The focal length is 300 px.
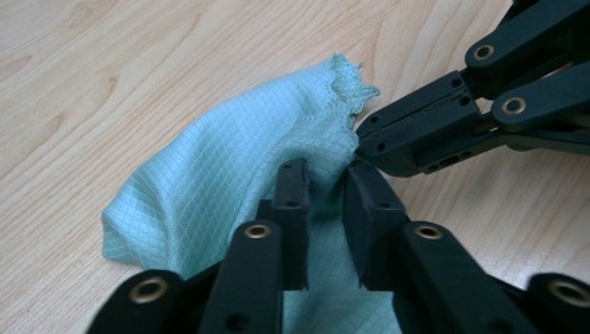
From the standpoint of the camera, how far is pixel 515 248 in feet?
0.378

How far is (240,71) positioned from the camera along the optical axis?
16.6 cm

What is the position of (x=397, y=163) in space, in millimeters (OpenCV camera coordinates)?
(34, -1, 102)

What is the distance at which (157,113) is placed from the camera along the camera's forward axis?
156 mm

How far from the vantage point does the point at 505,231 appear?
118 millimetres

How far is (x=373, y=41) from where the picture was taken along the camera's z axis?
0.170 metres

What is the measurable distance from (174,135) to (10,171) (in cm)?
8.0

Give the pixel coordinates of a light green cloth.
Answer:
[223, 167]

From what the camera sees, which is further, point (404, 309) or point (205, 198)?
point (205, 198)

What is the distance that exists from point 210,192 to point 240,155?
0.016 meters

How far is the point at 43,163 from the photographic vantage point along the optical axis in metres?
0.146

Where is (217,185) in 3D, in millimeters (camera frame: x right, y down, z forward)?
(-26, 6, 100)

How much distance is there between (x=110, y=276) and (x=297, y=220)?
0.093 metres

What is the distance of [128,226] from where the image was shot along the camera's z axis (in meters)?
0.107

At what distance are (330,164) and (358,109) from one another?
53 mm

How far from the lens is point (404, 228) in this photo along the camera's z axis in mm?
69

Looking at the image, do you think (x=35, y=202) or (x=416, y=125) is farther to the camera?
(x=35, y=202)

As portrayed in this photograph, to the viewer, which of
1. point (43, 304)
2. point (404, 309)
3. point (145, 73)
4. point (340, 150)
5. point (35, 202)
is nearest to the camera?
point (404, 309)
